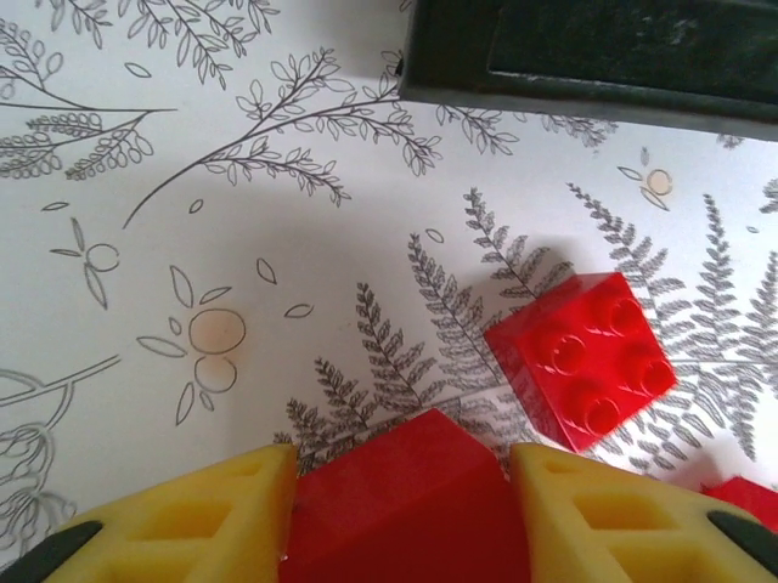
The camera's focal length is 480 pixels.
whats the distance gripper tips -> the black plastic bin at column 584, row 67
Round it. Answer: 0.09 m
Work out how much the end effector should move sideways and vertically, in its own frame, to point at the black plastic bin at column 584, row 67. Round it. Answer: 0.04 m to the right / 0.07 m up
